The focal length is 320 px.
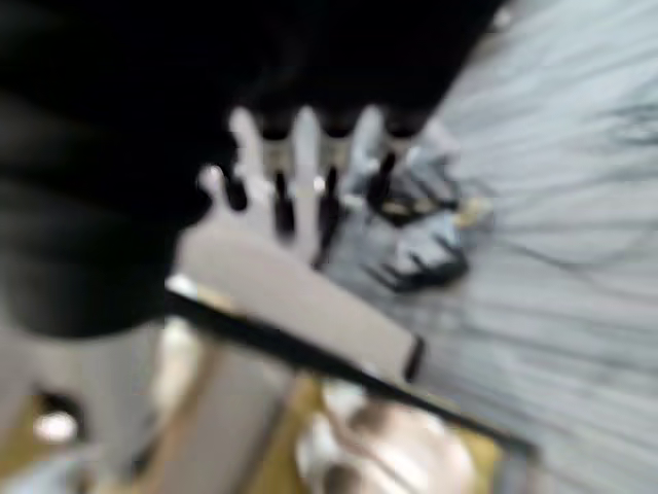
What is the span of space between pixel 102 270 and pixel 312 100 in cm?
9.8

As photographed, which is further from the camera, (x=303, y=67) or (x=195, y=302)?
(x=195, y=302)

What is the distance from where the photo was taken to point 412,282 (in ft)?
3.819

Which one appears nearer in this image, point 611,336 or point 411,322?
point 611,336

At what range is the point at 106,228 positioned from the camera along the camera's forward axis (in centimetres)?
11.3

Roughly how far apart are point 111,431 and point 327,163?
212 mm

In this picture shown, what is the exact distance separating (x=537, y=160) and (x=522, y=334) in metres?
0.602

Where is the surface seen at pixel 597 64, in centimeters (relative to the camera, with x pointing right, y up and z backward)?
(97.4, 68.3, -110.4)

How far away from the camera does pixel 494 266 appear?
3.292 ft

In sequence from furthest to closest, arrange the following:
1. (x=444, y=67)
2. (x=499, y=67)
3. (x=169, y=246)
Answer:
(x=499, y=67)
(x=169, y=246)
(x=444, y=67)

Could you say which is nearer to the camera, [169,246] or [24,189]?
[24,189]

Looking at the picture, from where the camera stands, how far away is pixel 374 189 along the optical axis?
17.1cm

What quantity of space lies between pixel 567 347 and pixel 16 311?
949 millimetres

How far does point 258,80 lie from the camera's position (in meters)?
0.095

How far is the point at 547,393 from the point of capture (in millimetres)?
725

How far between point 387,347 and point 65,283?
0.876 m

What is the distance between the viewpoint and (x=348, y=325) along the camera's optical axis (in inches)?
33.19

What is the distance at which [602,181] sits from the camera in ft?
2.931

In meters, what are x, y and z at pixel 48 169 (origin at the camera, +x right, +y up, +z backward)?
(-0.078, 0.027, -0.095)

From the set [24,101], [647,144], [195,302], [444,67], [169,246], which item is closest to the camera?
[24,101]

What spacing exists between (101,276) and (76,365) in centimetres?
5.5

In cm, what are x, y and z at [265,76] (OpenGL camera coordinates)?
(-1.4, 5.4, -9.5)

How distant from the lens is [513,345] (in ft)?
2.740
